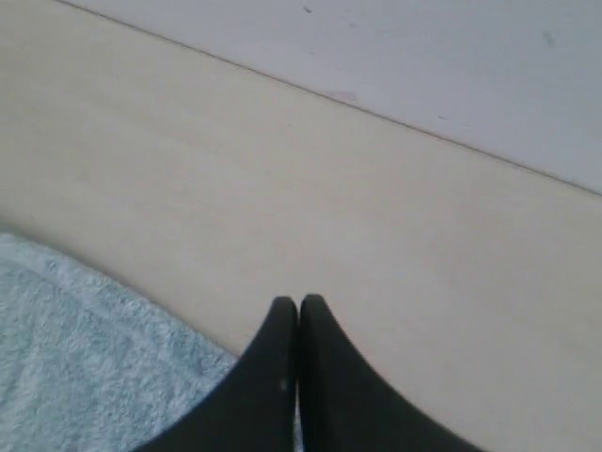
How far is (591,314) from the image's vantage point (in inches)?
8.16

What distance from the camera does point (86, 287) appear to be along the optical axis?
0.805ft

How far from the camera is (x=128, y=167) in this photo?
0.268 m

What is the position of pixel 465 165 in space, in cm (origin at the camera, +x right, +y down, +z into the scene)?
(8.5, -2.2, 23.8)

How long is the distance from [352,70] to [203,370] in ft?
0.560

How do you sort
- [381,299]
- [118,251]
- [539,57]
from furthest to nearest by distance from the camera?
[118,251]
[381,299]
[539,57]

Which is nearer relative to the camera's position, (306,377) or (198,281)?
(306,377)

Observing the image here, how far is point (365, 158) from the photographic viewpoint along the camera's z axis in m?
0.247

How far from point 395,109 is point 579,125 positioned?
0.289ft

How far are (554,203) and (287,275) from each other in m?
0.134

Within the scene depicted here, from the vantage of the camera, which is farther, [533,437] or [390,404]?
[533,437]

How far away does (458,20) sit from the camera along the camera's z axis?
0.178 meters

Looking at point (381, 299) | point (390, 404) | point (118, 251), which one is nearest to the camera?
point (390, 404)

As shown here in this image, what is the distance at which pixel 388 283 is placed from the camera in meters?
0.224

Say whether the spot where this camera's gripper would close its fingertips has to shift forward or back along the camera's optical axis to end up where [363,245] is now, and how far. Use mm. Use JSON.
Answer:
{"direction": "forward", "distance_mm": 112}

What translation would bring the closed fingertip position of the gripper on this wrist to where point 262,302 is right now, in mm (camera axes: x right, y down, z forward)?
(-18, 15, 110)

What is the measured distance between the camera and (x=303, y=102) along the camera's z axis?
26.4 centimetres

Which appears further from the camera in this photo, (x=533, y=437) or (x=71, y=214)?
(x=71, y=214)

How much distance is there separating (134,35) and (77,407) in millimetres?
219

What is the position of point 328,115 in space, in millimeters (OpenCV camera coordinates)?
(16, -51, 259)

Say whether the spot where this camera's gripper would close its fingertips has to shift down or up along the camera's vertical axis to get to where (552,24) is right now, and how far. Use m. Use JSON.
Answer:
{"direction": "up", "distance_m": 0.094}

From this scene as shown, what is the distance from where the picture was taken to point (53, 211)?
0.265 metres

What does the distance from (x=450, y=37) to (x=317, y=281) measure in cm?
12.4

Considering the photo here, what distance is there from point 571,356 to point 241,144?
0.190 meters

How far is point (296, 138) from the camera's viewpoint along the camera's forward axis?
257 millimetres

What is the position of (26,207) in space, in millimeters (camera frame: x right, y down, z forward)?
(-156, 0, 268)

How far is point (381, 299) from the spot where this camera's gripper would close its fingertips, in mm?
110
